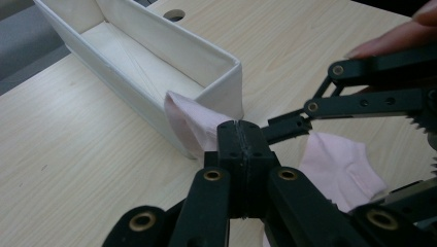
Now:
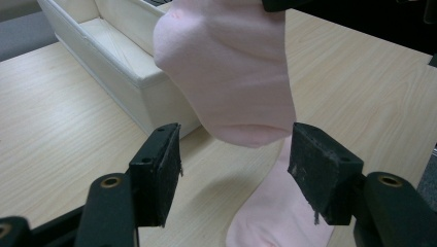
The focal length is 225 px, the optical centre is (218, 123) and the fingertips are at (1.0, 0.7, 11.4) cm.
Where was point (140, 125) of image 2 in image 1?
[168, 138]
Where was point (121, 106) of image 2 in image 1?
[146, 120]
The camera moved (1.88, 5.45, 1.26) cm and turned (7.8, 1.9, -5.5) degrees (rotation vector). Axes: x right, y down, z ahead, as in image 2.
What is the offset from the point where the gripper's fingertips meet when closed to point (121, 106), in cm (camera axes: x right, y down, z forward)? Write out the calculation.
In image 1: (146, 120)
Lens distortion: small
Without the rotation = (146, 120) rotated by (-7.8, -1.9, 5.5) degrees = (136, 143)
Disparity in y = 143 - 106 = 37 px
Pixels from centre = 143 - 123 = 20 px
Depth = (focal length * move down - pixels from centre * move ahead) / disparity = (225 * 5.45 - 20 * 1.26) / 37 = (1226.25 - 25.2) / 37 = 1201.05 / 37 = 32.5 cm
Right of the camera = (x - centre x) * depth / focal length = (121 - 218) * 32.5 / 225 = -14.0 cm
Down from the camera = (y - centre y) * depth / focal length = (106 - 123) * 32.5 / 225 = -2.5 cm
Offset = (right, down, depth) - fingertips = (-14.0, -2.5, 32.5) - (1.0, 0.7, 11.4) = (-15.0, -3.2, 21.1) cm
Between the fingers? no
